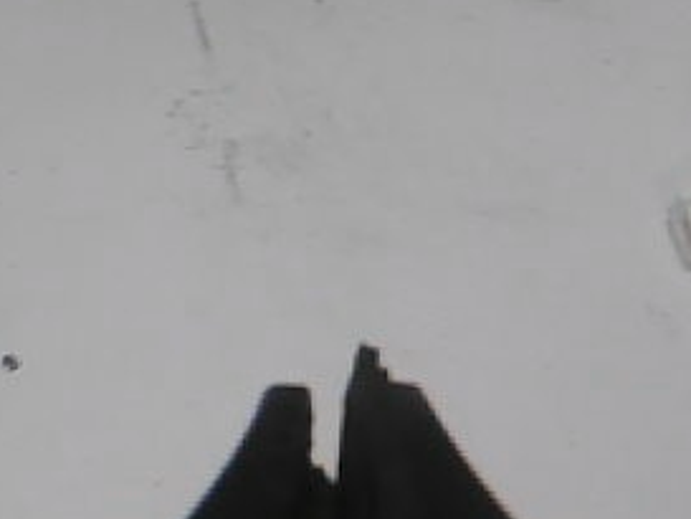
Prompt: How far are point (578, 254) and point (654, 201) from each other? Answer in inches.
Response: 1.2

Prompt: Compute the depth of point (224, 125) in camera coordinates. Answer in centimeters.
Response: 37.5

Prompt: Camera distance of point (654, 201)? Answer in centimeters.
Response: 37.5

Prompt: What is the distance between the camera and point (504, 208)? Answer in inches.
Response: 14.6

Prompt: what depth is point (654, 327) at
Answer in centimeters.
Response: 35.8

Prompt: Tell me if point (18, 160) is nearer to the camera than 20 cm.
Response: no

